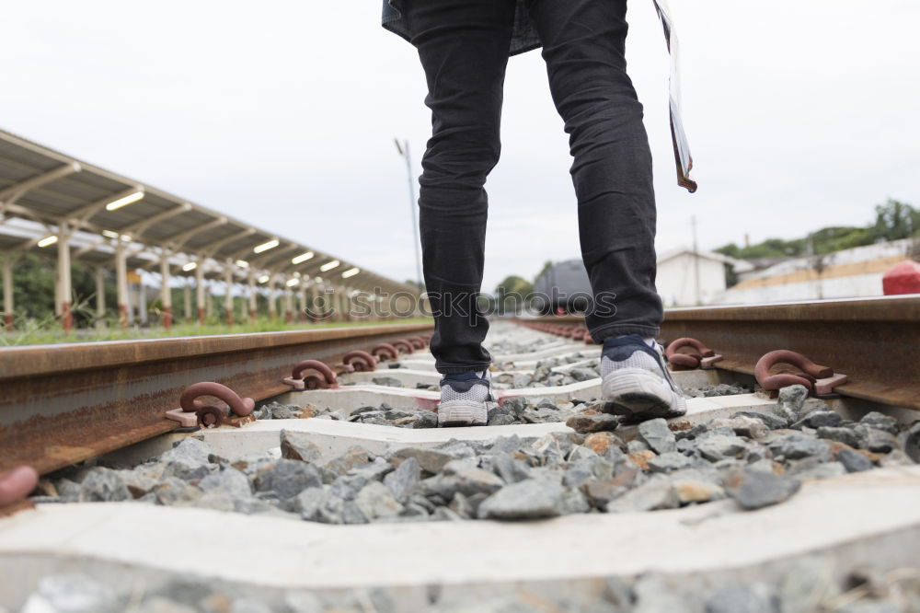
camera to the brown rail clip at pixel x=792, y=377 longer than camera to point x=670, y=493?
yep
What depth would a depth sensor at the camera report for the white sneaker at pixel x=638, y=381 in centimeters?
119cm
What's the depth to point x=452, y=219 in centimeters?
139cm
